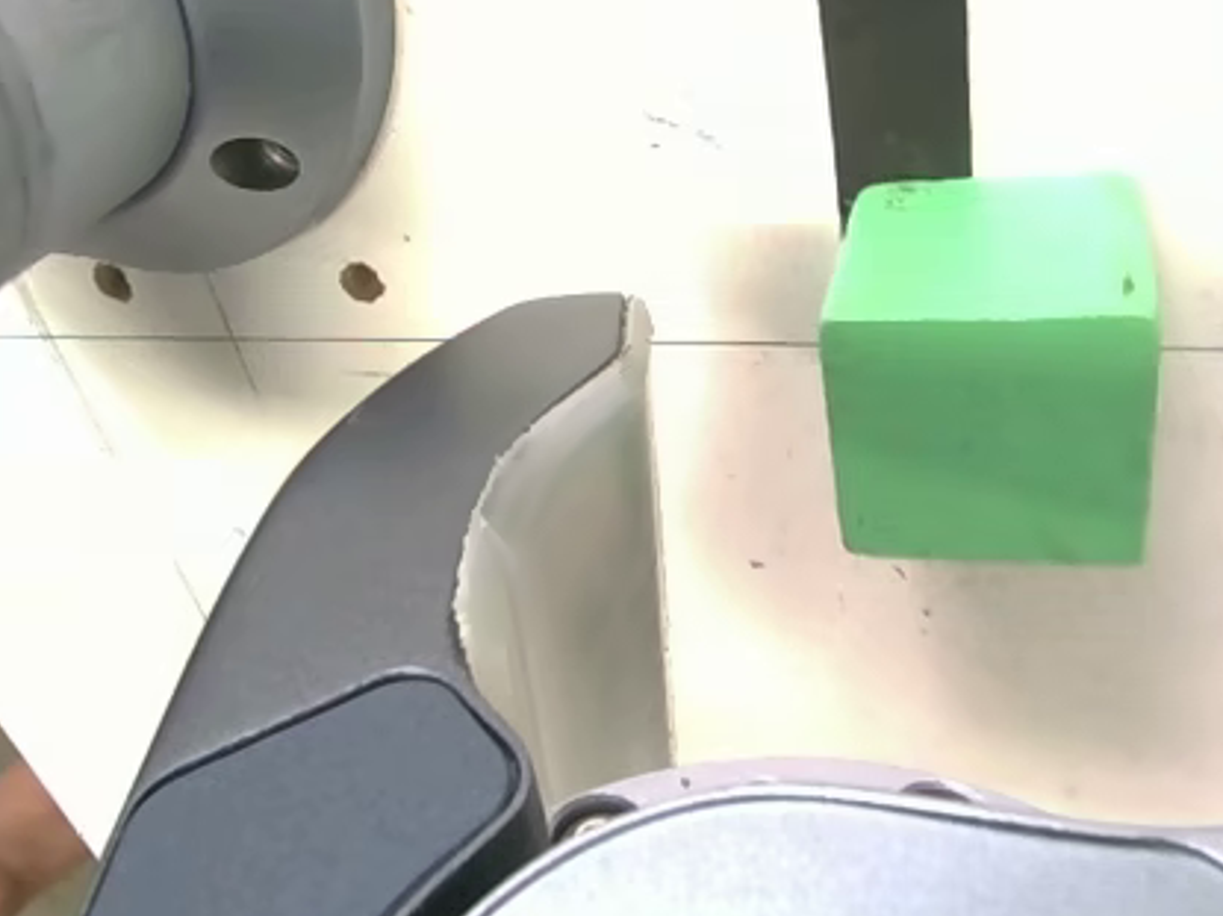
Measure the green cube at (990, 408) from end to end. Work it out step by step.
True span ≈ 5.3 cm
Endpoints: (990, 181), (990, 558)
Apparent span = 558 - 181 = 377 px
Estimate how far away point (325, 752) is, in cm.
7.0
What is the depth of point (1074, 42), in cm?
15.3
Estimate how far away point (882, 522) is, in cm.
15.9
